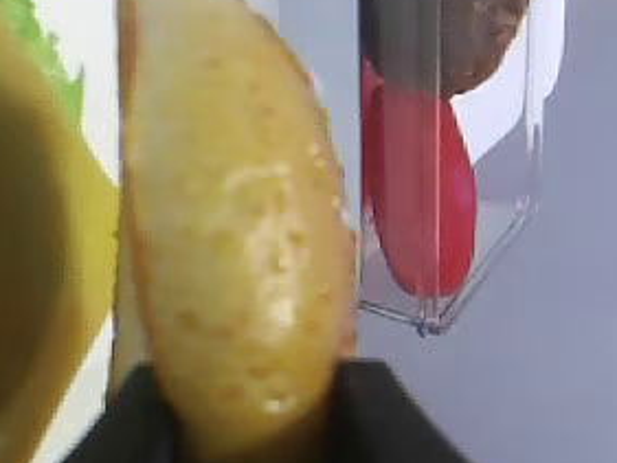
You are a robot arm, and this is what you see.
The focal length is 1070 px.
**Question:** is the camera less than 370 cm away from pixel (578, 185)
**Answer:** yes

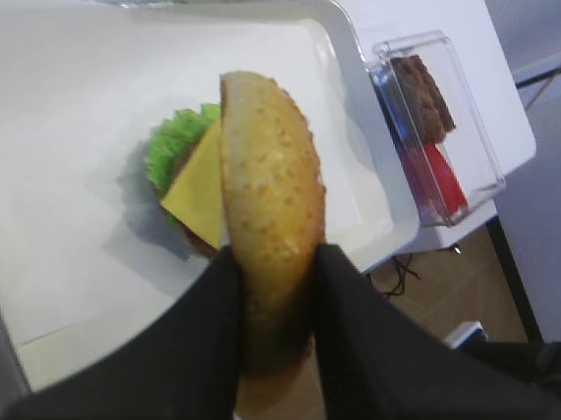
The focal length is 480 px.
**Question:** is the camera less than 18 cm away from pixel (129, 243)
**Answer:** no

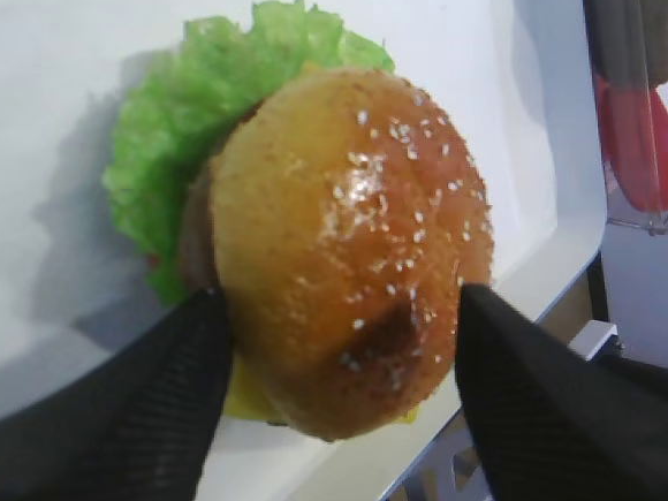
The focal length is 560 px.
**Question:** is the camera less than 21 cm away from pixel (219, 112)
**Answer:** yes

